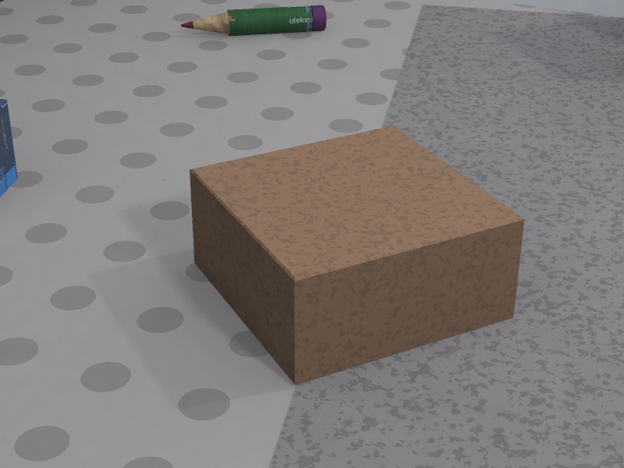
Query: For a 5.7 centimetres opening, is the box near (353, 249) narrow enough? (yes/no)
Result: no
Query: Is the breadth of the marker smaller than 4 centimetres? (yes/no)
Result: yes
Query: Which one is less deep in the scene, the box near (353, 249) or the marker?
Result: the box
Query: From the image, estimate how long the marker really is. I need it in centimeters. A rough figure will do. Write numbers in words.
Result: ten centimetres
